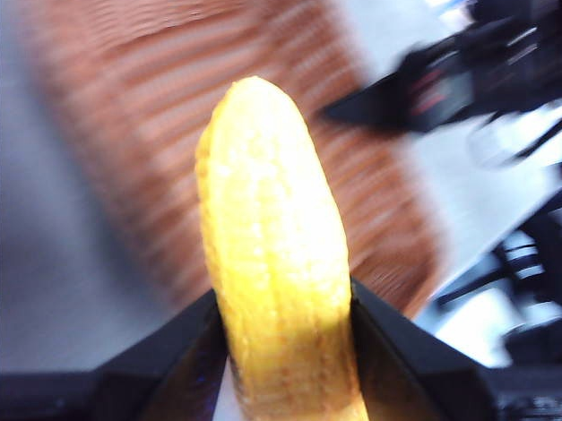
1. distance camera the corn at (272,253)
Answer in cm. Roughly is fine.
11 cm.
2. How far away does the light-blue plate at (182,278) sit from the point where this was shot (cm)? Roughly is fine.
No light-blue plate visible.
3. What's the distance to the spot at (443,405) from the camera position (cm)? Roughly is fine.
5 cm.
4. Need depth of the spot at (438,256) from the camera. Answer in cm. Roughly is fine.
36 cm.
